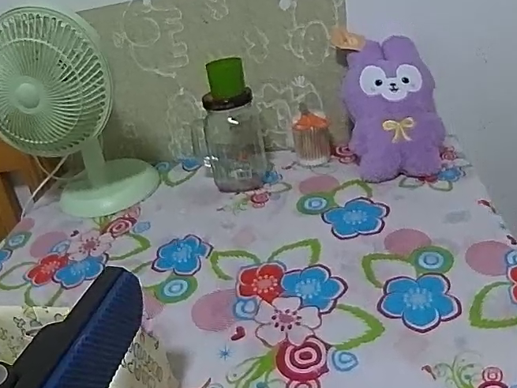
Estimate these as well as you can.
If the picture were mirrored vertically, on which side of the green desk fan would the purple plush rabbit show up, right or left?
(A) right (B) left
A
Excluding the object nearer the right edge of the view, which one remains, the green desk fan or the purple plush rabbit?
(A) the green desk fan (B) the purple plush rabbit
A
